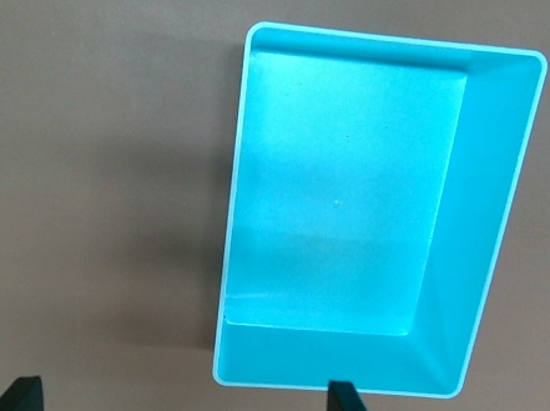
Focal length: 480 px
(1) gap between jaw tips and the blue box at <381, 146>?
Solution: From the fingertips, the distance to the blue box at <381, 146> comes to 39.7 cm.
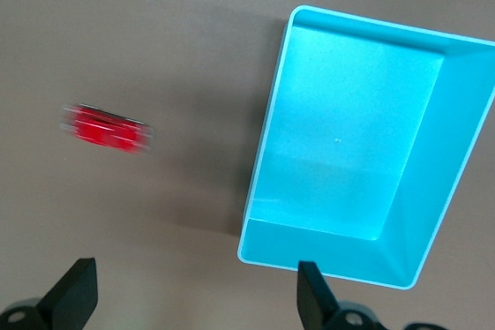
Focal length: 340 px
(2) gap between jaw tips and the car at <93, 125>?
Solution: From the fingertips, the distance to the car at <93, 125> comes to 39.2 cm.
